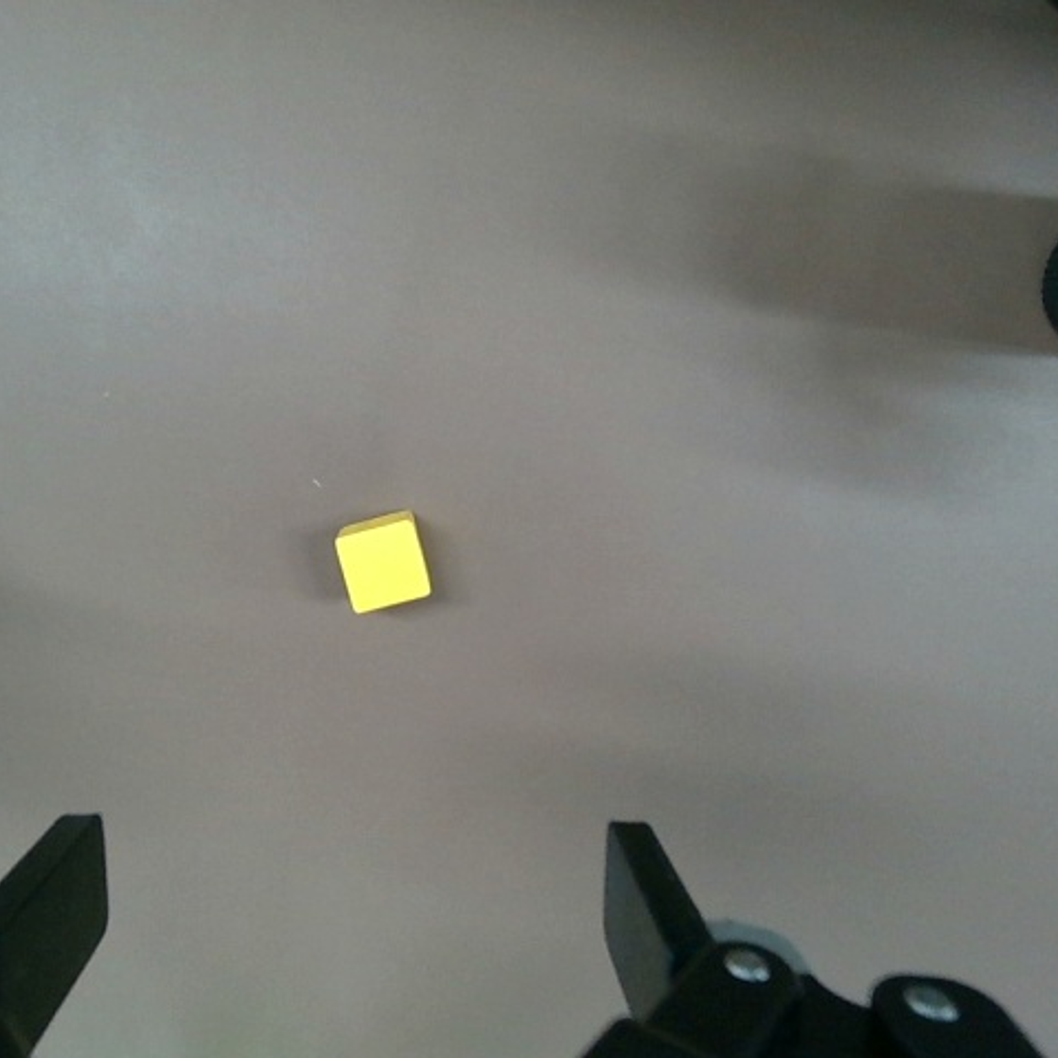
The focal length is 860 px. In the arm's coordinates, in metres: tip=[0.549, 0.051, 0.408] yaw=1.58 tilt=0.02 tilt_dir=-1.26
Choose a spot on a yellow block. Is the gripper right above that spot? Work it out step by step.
Yellow block: pixel (382, 556)
Going straight down, the gripper lands at: (409, 556)
Offset right in the image ≈ -0.017 m
Offset up in the image ≈ 0.000 m
Image right, in the arm's axes = (cos(yaw), sin(yaw)) = (cos(1.58), sin(1.58)) = (-0.009, 1.000)
Image up, in the arm's axes = (-sin(yaw), cos(yaw)) = (-1.000, -0.009)
Move = offset right × image right + offset up × image up = -0.017 × (-0.009, 1.000) + 0.000 × (-1.000, -0.009) = (0.000, -0.017) m
Target = tip + move = (0.549, 0.051) + (0.000, -0.017) = (0.549, 0.034) m
Distance to move = √(0.000² + (-0.017)²) = 0.017 m
Lined up (within 0.02 m)? 0.017 < 0.02, so yes
